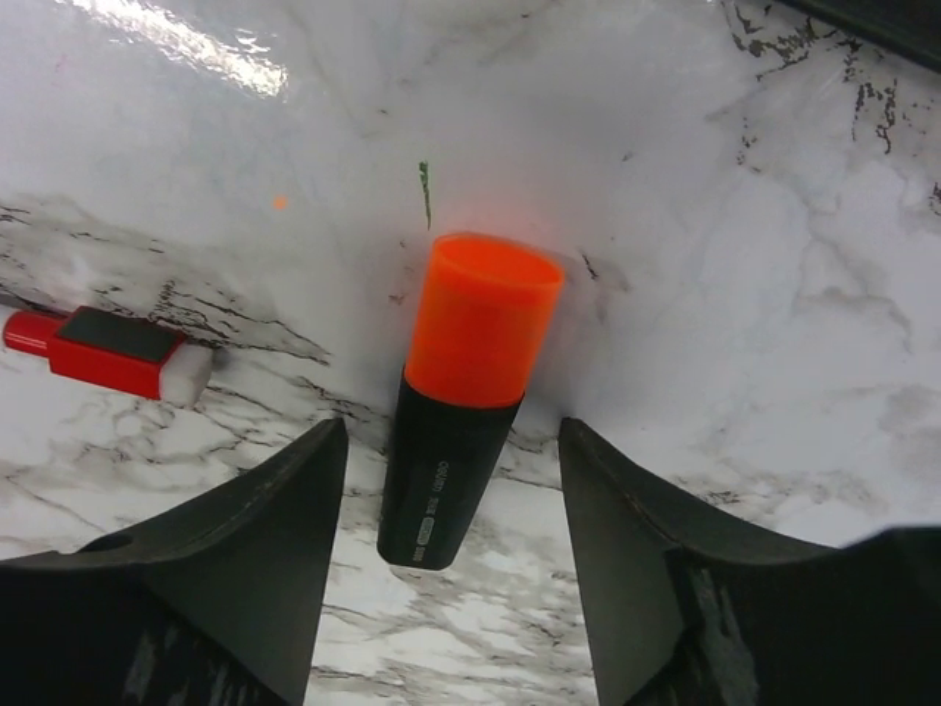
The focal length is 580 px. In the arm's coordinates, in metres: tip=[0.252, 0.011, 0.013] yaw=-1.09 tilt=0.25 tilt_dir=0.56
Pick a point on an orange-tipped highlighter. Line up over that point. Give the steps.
Orange-tipped highlighter: at (491, 287)
Spot straight below the gripper: (450, 432)
Gap right in the picture ≈ 0.010 m
Gap up in the picture ≈ 0.050 m
Picture right, in the arm's axes = (cos(yaw), sin(yaw)) = (cos(-1.09), sin(-1.09)) = (0.462, -0.887)
Picture up, in the arm's axes = (-sin(yaw), cos(yaw)) = (0.887, 0.462)
Move = gap right × picture right + gap up × picture up = 0.010 × (0.462, -0.887) + 0.050 × (0.887, 0.462) = (0.049, 0.014) m
New position = tip + move = (0.252, 0.011) + (0.049, 0.014) = (0.301, 0.025) m
Length of the move = √(0.049² + 0.014²) = 0.051 m
Lined up before the move (within 0.02 m)? 0.051 ≥ 0.02, so no
